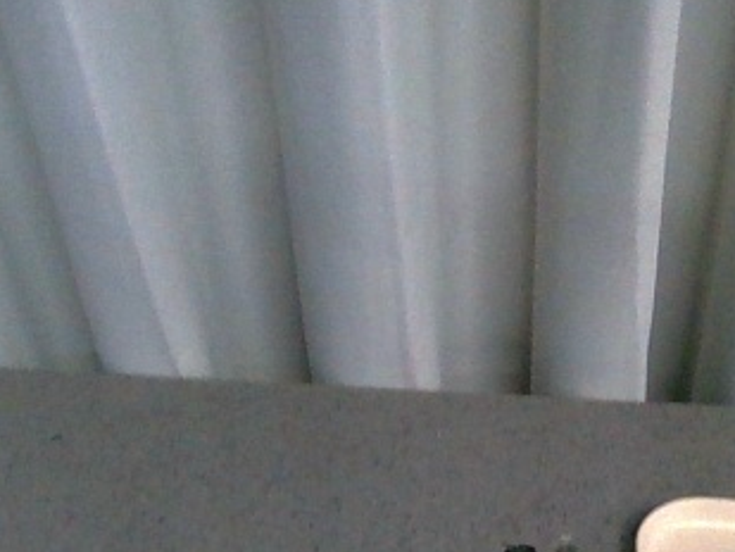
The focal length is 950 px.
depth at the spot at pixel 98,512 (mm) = 466
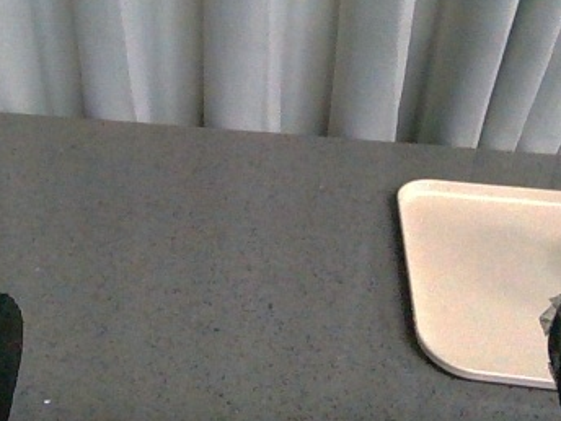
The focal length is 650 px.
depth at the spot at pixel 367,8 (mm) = 586
